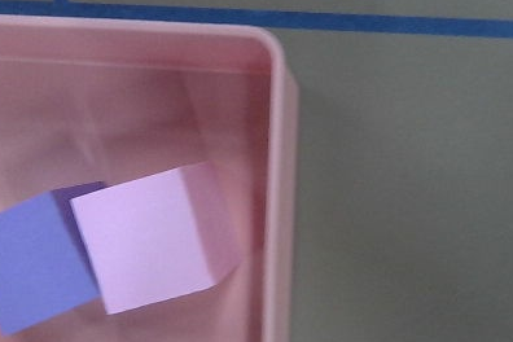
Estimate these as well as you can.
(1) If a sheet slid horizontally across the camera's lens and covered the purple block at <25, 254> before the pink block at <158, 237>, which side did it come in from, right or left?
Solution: left
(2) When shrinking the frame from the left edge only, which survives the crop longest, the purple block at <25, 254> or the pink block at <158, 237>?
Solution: the pink block
